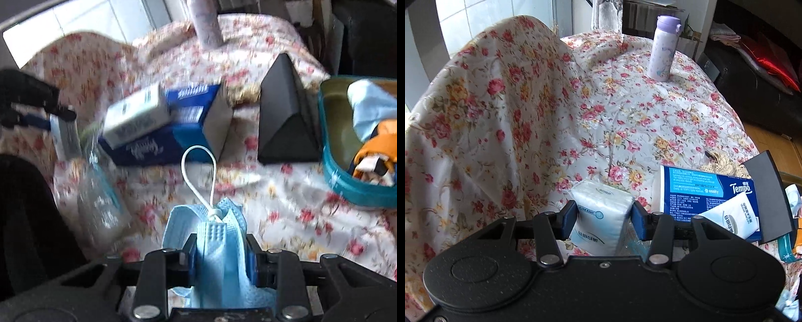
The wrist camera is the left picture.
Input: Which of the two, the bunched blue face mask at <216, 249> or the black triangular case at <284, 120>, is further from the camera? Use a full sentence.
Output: In this photo, of the bunched blue face mask at <216, 249> and the black triangular case at <284, 120>, the more distant one is the black triangular case.
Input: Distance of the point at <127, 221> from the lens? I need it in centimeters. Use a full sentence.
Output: In camera coordinates, the point at <127, 221> has a depth of 26.3cm.
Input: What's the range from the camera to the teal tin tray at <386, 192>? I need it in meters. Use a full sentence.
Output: Looking through the camera, the teal tin tray at <386, 192> is about 0.165m away.
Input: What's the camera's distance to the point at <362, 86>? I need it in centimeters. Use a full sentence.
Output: The depth of the point at <362, 86> is 24.1cm.
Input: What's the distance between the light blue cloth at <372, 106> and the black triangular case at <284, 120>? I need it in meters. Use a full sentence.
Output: Going straight from the light blue cloth at <372, 106> to the black triangular case at <284, 120> covers 0.114m.
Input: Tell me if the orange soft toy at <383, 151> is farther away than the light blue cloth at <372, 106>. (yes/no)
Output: No
